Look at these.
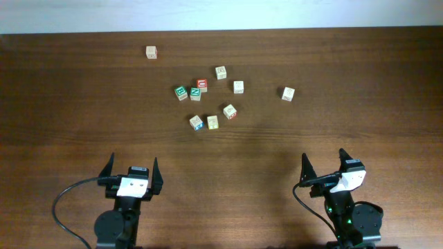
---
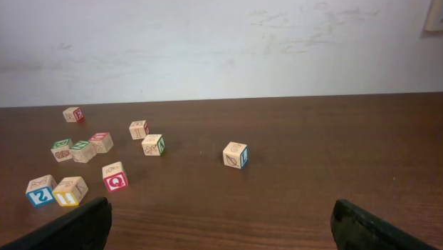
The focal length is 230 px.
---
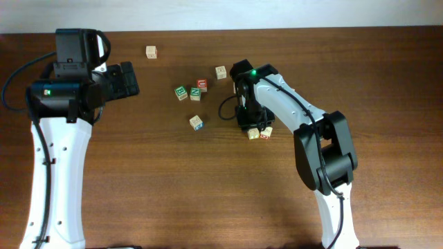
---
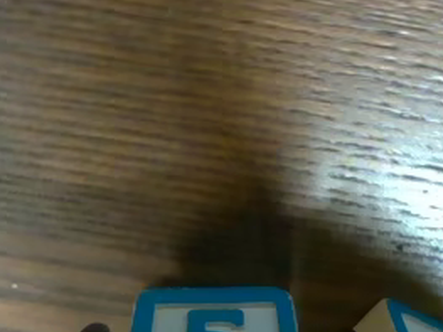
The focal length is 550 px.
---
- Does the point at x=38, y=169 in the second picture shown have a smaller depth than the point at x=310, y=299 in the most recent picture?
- No.
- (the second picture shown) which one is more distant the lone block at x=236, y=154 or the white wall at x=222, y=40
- The white wall.
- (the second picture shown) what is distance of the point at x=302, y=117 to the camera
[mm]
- 504 millimetres.
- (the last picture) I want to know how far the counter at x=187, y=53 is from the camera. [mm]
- 83 millimetres.
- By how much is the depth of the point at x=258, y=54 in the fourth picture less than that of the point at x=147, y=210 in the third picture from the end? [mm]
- 237 millimetres.
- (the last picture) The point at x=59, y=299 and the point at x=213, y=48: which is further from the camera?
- The point at x=59, y=299.
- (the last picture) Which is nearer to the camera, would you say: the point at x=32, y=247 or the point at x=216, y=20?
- The point at x=216, y=20.
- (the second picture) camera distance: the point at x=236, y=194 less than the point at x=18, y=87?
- Yes.
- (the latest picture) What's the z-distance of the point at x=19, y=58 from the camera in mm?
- 83 millimetres.
